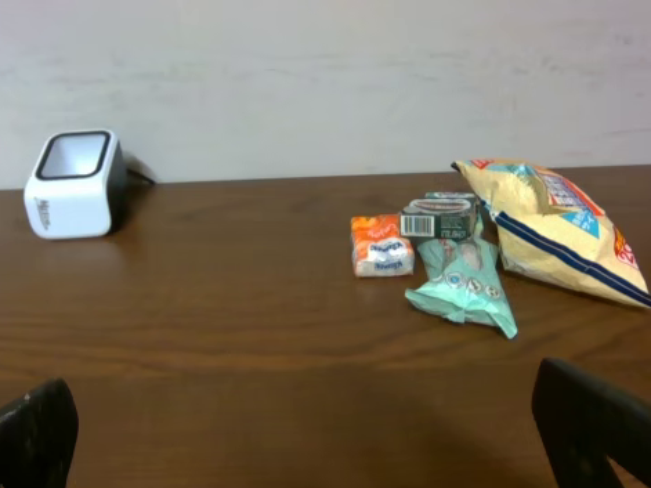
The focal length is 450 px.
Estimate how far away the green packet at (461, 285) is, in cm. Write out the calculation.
True span ≈ 7.3 cm
Edges: (407, 299), (497, 277)
Span in the image = sqrt((497 - 407)^2 + (299 - 277)^2) = 93 px
Depth = focal length * true span / span in the image = 450 * 7.3 / 93 = 35.3 cm
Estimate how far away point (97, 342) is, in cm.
35.6
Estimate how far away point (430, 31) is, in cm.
51.9
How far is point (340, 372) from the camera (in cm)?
31.9
